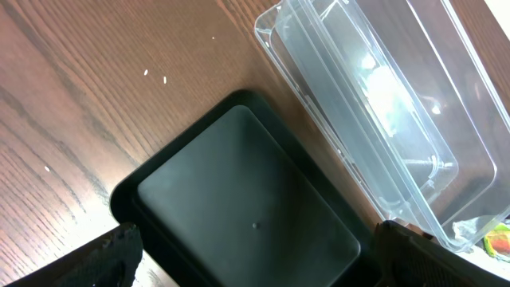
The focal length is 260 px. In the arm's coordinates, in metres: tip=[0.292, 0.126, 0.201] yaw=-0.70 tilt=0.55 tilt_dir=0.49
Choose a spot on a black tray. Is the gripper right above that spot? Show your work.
Black tray: at (245, 218)
Where the gripper would land: (214, 182)
Gap right in the picture ≈ 0.035 m
Gap up in the picture ≈ -0.042 m
Picture right, in the arm's axes = (cos(yaw), sin(yaw)) = (cos(-0.70), sin(-0.70)) = (0.765, -0.644)
Picture up, in the arm's axes = (-sin(yaw), cos(yaw)) = (0.644, 0.765)
Move = gap right × picture right + gap up × picture up = 0.035 × (0.765, -0.644) + (-0.042) × (0.644, 0.765) = (0.000, -0.055) m
New position = tip + move = (0.292, 0.126) + (0.000, -0.055) = (0.292, 0.071) m
Length of the move = √(0.000² + (-0.055)²) = 0.055 m
Lined up (within 0.02 m)? 0.055 ≥ 0.02, so no
